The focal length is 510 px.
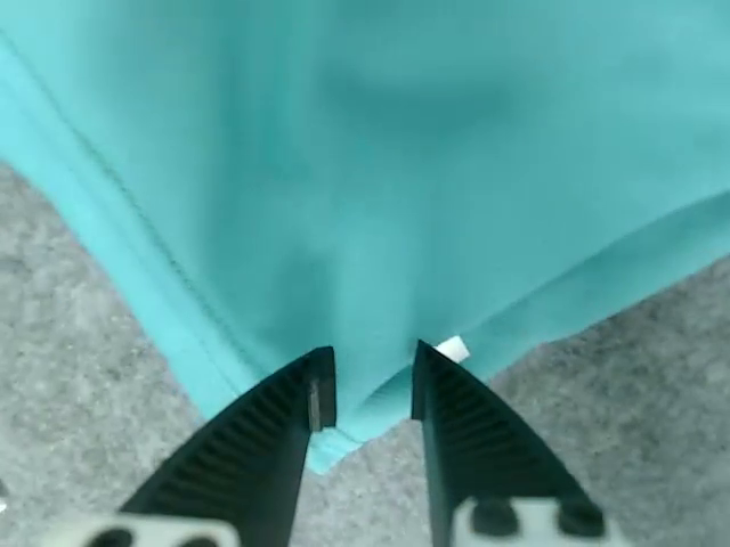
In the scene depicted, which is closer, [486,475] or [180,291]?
[486,475]

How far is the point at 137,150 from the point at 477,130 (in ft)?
0.26

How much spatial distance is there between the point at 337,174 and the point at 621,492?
15.0 centimetres

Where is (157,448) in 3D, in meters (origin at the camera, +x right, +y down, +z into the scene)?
(-0.064, 0.054, 0.161)

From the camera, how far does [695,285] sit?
0.15 metres

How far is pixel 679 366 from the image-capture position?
158 millimetres

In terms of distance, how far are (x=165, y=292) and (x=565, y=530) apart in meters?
0.11

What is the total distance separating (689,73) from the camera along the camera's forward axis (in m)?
0.12

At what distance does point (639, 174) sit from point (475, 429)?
0.07 meters

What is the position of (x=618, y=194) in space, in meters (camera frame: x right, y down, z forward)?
(0.061, -0.019, 0.124)

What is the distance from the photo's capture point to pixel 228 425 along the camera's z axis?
0.10m

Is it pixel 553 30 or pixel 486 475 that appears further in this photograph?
pixel 553 30

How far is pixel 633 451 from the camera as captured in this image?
172mm

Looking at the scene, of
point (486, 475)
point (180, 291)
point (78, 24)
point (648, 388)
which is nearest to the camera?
point (486, 475)

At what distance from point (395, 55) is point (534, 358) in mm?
95

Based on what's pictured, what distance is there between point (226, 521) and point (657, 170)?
118 millimetres

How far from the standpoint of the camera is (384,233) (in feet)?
0.42

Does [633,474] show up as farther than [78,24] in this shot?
Yes

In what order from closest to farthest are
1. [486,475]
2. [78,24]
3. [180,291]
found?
[486,475] → [78,24] → [180,291]

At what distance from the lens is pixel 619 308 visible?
0.453ft

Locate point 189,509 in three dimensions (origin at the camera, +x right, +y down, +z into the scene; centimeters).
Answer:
(-2.7, 3.7, 8.0)

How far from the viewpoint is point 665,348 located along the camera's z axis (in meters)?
0.15

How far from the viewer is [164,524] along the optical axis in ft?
0.24
